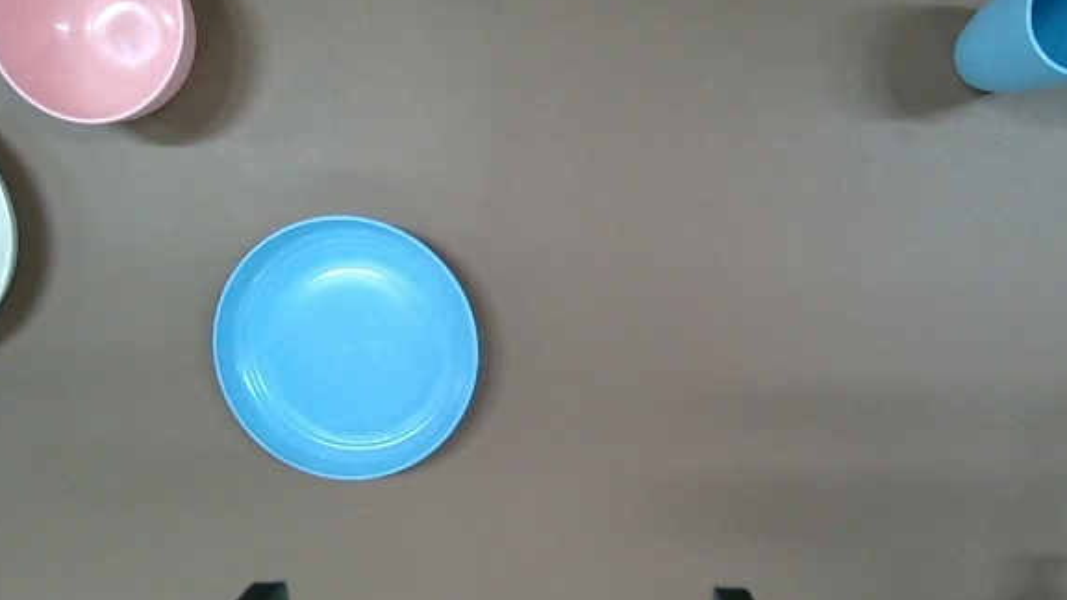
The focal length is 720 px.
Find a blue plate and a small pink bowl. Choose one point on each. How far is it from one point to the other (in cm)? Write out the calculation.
Blue plate: pixel (347, 349), depth ~ 54.8 cm
Small pink bowl: pixel (87, 12), depth ~ 50.8 cm
Gap in the image plane ~ 29.9 cm
Depth gap = 54.8 - 50.8 = 4.0 cm
Straight-line distance = sqrt(gap in the image plane**2 + depth gap**2) = sqrt(29.9**2 + 4.0**2) = 30.2 cm
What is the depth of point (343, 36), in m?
0.519
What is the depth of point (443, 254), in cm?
54.2
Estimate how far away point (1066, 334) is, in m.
0.542
